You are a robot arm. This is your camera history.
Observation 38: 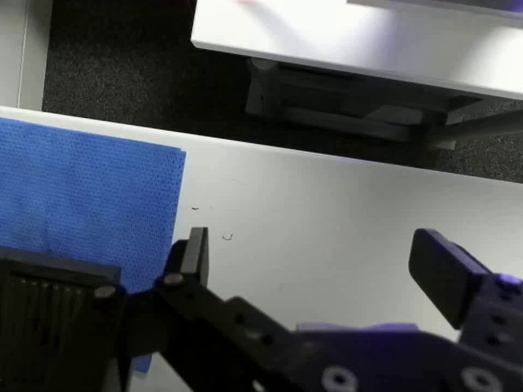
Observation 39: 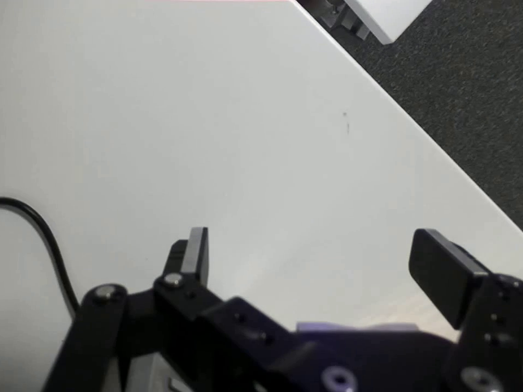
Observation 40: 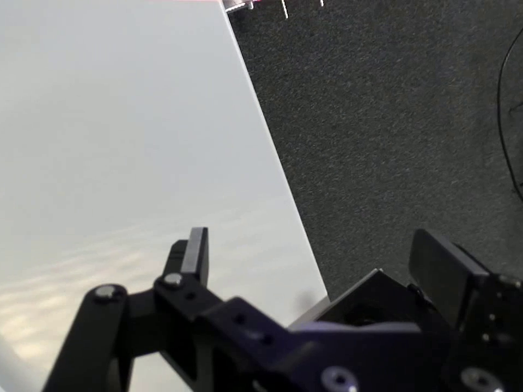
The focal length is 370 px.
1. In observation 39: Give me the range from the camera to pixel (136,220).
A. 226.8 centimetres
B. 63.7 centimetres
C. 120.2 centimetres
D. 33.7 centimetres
D
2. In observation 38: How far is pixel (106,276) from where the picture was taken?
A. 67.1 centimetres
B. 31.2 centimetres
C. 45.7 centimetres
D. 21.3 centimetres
B
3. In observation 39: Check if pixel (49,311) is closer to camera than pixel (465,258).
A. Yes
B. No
B
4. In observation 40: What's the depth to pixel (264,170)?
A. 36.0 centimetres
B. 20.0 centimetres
A
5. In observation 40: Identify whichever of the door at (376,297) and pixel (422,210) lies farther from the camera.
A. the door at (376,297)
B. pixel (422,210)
B
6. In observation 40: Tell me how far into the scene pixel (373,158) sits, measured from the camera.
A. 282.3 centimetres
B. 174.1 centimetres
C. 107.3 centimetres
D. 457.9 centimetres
B
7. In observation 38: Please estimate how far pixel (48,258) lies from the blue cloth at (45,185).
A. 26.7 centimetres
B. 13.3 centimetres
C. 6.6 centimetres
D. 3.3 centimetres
C
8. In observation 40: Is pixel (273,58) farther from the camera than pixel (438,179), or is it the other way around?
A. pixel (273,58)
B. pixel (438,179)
B
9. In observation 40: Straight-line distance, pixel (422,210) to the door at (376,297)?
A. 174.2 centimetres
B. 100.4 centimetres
A
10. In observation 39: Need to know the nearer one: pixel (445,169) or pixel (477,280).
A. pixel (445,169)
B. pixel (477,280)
B
